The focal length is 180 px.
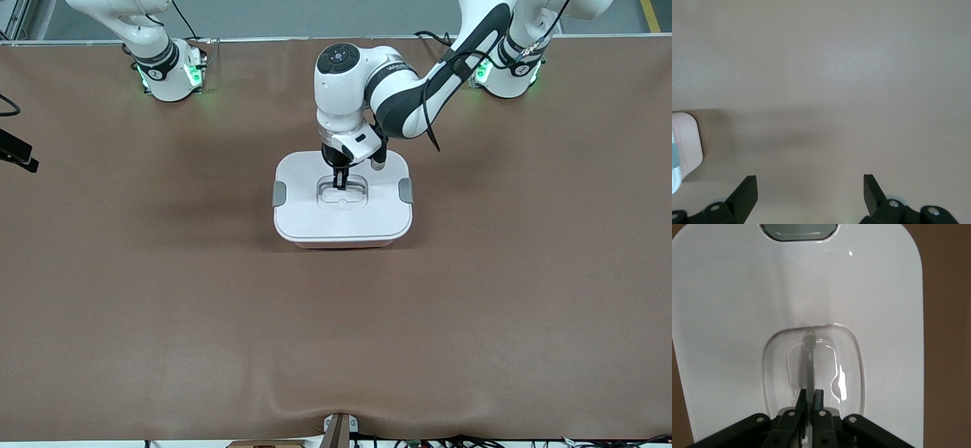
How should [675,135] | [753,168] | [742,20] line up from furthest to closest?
[753,168], [742,20], [675,135]

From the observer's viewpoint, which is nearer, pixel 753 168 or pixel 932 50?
pixel 932 50

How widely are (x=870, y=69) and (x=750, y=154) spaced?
48.4 cm

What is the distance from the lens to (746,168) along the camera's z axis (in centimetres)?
62.5

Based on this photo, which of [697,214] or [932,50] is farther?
[932,50]

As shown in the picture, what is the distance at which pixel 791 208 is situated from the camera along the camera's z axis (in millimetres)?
646

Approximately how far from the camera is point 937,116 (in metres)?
0.578

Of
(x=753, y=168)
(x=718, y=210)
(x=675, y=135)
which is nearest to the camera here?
(x=718, y=210)

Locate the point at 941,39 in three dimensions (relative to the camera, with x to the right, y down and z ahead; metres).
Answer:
(0.358, -0.223, 0.540)

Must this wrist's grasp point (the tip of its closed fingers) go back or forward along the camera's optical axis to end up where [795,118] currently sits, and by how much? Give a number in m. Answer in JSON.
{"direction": "forward", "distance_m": 0.427}

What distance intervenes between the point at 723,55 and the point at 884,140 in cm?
58.4

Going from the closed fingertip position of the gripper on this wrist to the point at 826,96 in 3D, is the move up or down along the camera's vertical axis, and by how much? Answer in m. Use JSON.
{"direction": "up", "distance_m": 0.112}

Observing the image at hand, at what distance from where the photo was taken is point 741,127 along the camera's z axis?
0.601 m

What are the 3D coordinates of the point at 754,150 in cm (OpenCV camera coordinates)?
(-23.0, 13.0, 61.3)

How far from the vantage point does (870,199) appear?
0.442 feet

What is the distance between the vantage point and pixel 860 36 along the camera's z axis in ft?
1.784

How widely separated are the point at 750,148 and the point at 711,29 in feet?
1.292

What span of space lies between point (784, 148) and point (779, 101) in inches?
6.18

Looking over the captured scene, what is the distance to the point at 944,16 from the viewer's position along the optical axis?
529 mm

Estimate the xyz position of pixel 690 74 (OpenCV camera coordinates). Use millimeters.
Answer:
(-424, -124, 576)

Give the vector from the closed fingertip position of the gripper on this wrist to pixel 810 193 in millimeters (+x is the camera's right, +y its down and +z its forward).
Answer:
(-30, 227, 471)

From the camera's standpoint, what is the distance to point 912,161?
0.606 m

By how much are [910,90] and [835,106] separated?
0.786ft

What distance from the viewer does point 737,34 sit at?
21.72 inches

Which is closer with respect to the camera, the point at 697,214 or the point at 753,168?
the point at 697,214

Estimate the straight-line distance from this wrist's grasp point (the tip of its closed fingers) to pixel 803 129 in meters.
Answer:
0.435

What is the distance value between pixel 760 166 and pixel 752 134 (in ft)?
0.384
